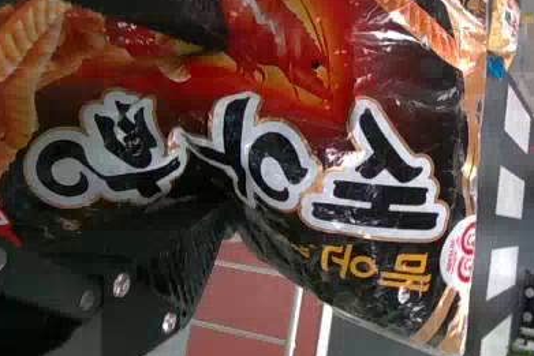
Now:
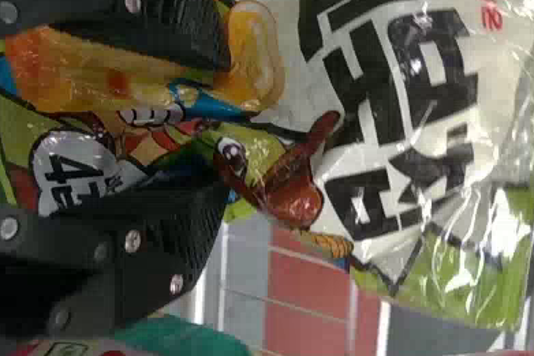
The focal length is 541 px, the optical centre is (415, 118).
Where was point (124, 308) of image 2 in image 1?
on the gripper
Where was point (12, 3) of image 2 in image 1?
on the gripper
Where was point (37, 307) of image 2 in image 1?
on the gripper
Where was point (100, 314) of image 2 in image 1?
on the gripper
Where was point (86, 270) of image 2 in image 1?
on the gripper
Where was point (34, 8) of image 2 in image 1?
on the gripper
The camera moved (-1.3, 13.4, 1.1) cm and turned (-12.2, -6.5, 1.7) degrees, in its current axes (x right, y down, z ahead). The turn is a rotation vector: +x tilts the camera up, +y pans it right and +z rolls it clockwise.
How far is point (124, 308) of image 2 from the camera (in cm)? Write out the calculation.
In image 1: it moves with the camera, so can't triangulate
Depth by eye ≈ 12.2 cm
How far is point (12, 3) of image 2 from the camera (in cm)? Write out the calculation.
In image 1: it moves with the camera, so can't triangulate
Depth by eye ≈ 9.2 cm
